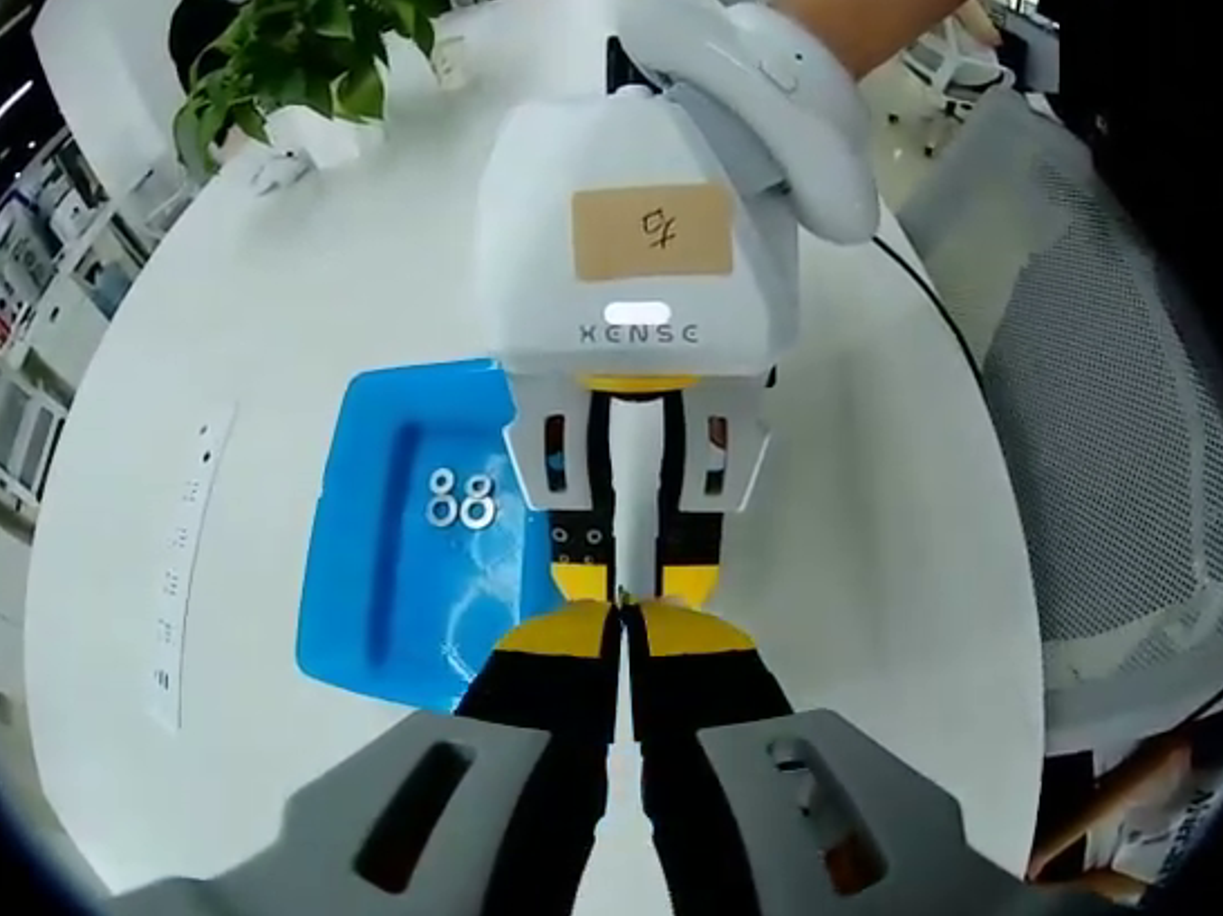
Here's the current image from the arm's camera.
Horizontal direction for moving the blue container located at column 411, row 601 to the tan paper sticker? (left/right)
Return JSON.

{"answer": "right"}

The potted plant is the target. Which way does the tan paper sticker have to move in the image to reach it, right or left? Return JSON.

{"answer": "left"}

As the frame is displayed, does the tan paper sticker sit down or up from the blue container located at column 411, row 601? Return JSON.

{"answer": "up"}

